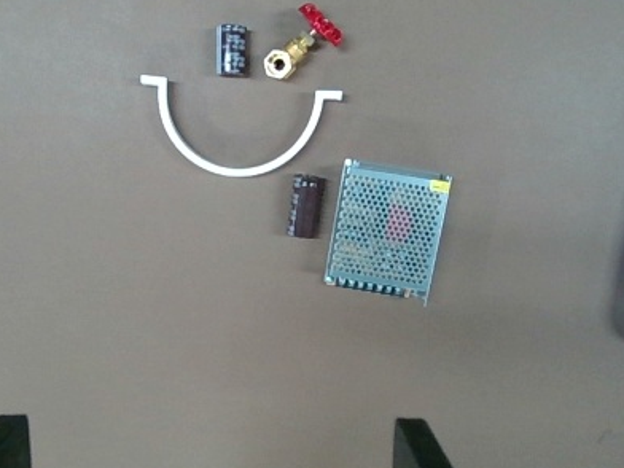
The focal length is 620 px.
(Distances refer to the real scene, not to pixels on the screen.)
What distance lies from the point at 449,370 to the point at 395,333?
7.0 cm

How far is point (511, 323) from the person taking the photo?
667 millimetres

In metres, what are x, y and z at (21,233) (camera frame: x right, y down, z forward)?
(-0.309, -0.001, 0.628)

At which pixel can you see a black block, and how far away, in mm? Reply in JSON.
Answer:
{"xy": [234, 48], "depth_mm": 585}

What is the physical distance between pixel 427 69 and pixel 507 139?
0.106m

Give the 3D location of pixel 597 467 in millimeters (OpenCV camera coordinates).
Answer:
(304, 250, 698)

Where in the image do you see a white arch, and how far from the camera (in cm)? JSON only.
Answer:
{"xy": [239, 172], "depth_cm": 60.7}

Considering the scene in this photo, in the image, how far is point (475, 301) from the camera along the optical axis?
661mm

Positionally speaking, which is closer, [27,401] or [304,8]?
[304,8]

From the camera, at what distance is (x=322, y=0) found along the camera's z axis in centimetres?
60.3

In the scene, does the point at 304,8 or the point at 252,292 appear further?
the point at 252,292

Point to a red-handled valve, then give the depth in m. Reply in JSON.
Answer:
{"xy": [306, 42], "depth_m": 0.583}

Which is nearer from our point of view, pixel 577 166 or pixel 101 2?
pixel 101 2

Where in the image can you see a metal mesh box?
[390, 228]

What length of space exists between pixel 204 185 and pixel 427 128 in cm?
23.2

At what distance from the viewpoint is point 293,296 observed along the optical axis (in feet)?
2.140

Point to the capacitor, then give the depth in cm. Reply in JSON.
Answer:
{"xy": [306, 204], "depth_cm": 61.1}

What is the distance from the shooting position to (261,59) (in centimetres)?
61.0

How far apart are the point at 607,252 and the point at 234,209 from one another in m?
0.382

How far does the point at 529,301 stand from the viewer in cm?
66.3

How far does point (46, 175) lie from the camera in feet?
2.033

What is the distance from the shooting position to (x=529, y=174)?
2.102 feet
